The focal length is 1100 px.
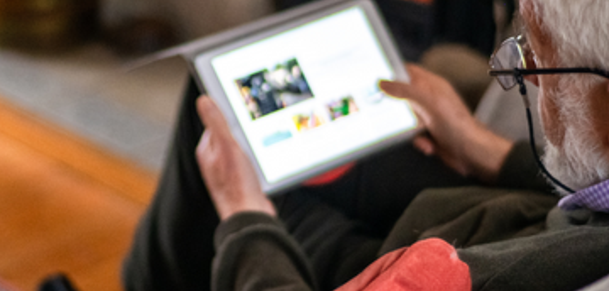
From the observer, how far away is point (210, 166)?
1.40 metres

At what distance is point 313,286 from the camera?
4.27 ft

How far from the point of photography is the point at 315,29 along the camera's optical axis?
1.48 meters

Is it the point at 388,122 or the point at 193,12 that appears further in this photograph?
the point at 193,12

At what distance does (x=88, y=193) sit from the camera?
235 centimetres

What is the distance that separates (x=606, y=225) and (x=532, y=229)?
0.18 m

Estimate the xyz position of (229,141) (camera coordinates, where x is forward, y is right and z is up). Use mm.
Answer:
(1394, -95, 5)

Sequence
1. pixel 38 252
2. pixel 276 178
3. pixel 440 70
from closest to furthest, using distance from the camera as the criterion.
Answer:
pixel 276 178 < pixel 440 70 < pixel 38 252

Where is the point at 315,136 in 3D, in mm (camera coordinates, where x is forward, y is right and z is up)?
(1466, 14, 12)

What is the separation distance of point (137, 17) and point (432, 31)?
84cm

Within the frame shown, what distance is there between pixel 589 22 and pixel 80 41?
2044 mm

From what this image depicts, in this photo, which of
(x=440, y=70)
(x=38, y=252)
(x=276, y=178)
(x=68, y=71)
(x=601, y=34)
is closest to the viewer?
(x=601, y=34)

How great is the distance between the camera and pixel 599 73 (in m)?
1.00

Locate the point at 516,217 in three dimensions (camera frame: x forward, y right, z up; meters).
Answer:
(1.27, 0.24, -0.08)

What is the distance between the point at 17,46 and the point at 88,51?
181mm

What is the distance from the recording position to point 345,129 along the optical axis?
1.48m

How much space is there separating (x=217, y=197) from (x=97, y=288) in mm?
740

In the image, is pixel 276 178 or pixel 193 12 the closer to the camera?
pixel 276 178

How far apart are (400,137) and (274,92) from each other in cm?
19

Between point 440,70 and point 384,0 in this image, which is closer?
point 440,70

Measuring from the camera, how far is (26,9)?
2.69 m

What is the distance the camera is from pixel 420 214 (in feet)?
4.34

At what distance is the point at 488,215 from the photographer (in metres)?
1.25
